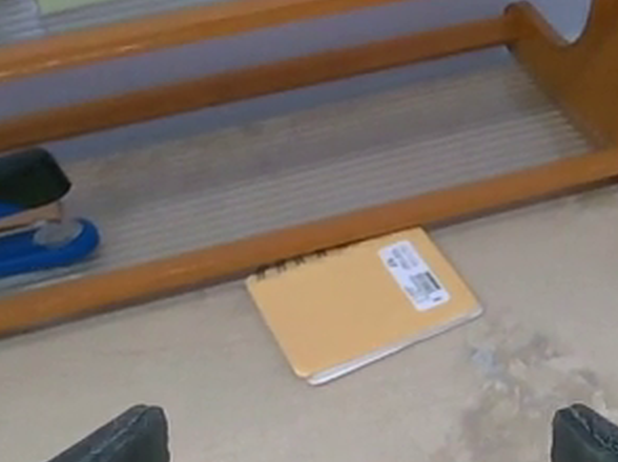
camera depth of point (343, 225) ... 0.47 m
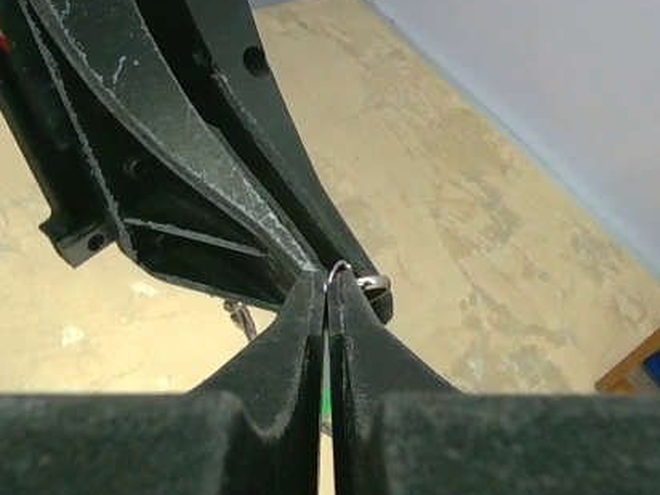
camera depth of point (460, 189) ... 0.68 m
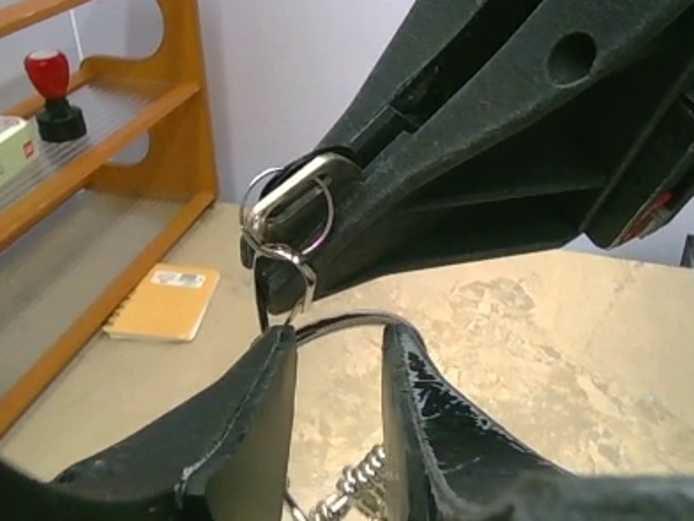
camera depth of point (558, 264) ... 0.73 m
